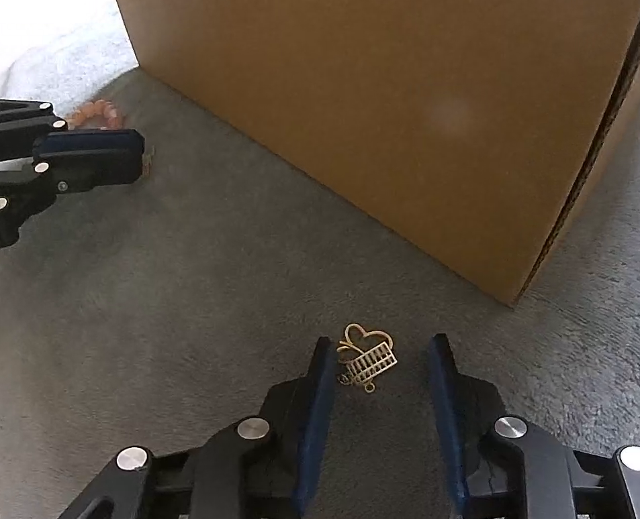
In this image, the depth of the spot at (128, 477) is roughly 3 inches.
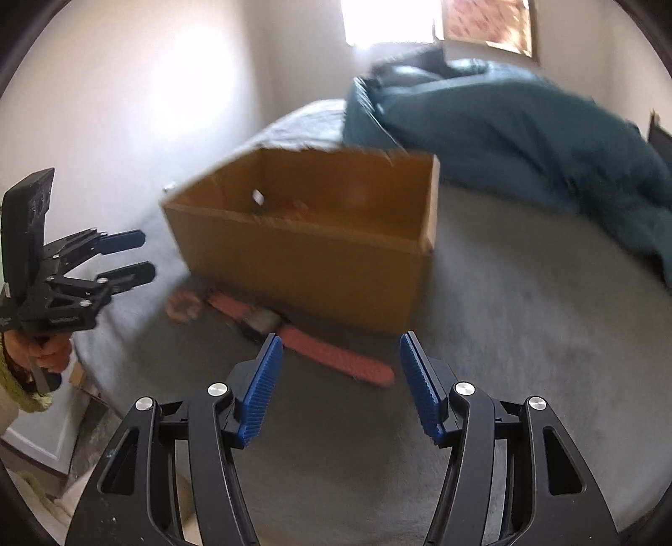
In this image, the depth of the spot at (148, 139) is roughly 38 inches.
